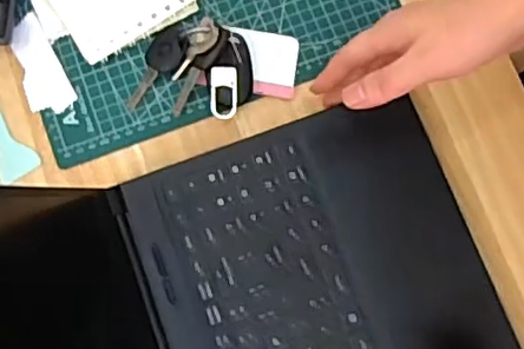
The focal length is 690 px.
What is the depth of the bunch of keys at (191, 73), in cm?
53.4
